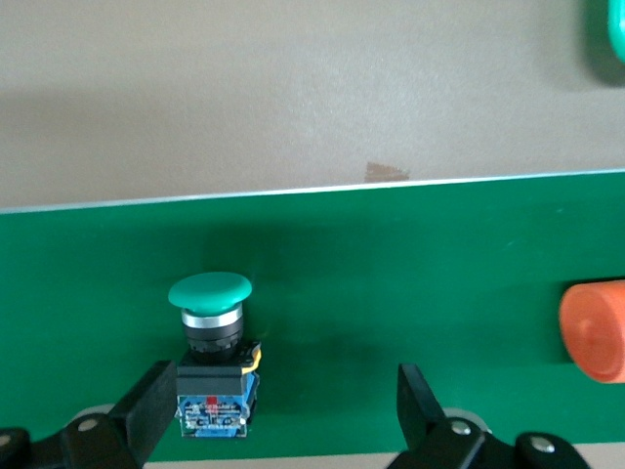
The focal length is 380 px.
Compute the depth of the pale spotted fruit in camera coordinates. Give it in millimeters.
not in view
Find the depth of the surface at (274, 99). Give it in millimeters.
250 mm
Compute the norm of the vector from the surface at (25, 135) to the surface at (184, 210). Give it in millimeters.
162 mm
